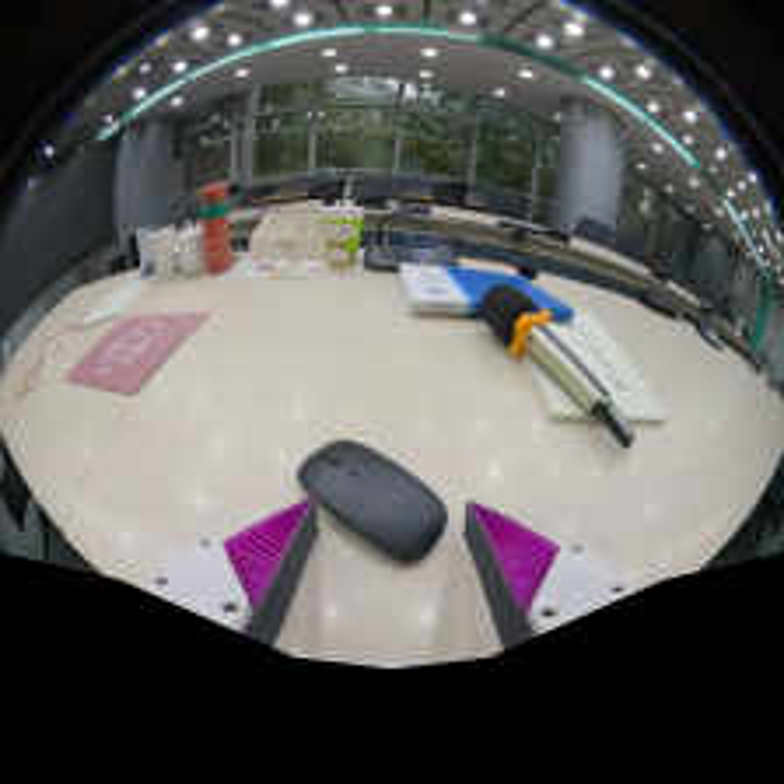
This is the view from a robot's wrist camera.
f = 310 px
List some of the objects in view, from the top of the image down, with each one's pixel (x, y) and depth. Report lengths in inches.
- black office chair: [453, 194]; 96.1 in
- orange bottle: [215, 201]; 19.5 in
- green snack container: [341, 225]; 20.8 in
- black office chair: [596, 232]; 99.7 in
- white cup: [162, 243]; 20.9 in
- white cup: [190, 243]; 21.3 in
- blue and white book: [428, 288]; 18.6 in
- microphone: [509, 309]; 14.1 in
- white notepad: [586, 337]; 16.9 in
- black computer mouse: [362, 484]; 7.7 in

